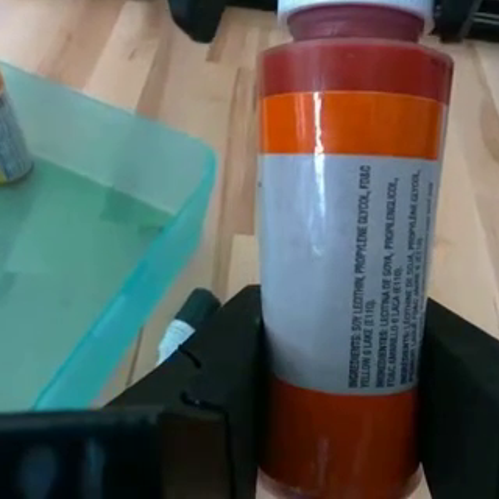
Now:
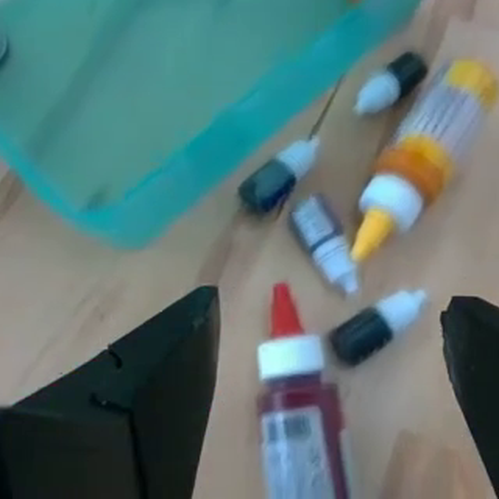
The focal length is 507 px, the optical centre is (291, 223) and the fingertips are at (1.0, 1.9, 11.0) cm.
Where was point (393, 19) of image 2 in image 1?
[179, 256]
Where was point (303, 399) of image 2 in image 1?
out of view
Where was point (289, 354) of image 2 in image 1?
out of view
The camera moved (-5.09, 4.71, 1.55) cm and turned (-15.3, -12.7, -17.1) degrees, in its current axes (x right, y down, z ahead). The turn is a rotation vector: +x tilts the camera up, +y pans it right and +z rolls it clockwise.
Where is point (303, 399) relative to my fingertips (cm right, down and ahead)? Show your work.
Match in image 1: out of view, so can't triangulate
Depth by eye ≈ 19.0 cm
Right of the camera = (x - centre x) * depth / focal length = (303 - 291) * 19.0 / 507 = 0.4 cm
Down from the camera = (y - centre y) * depth / focal length = (399 - 223) * 19.0 / 507 = 6.6 cm
From the fingertips = (right, down, depth) - fingertips = (0.4, 6.6, 19.0) - (1.0, 1.9, 11.0) = (-0.6, 4.7, 8.0) cm
Is that point where the fingertips would close? no
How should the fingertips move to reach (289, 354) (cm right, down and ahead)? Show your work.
Match in image 1: out of view, so can't triangulate
Depth by eye ≈ 19.9 cm
Right of the camera = (x - centre x) * depth / focal length = (289 - 291) * 19.9 / 507 = -0.1 cm
Down from the camera = (y - centre y) * depth / focal length = (354 - 223) * 19.9 / 507 = 5.1 cm
From the fingertips = (right, down, depth) - fingertips = (-0.1, 5.1, 19.9) - (1.0, 1.9, 11.0) = (-1.1, 3.2, 8.9) cm
Is that point where the fingertips would close? no
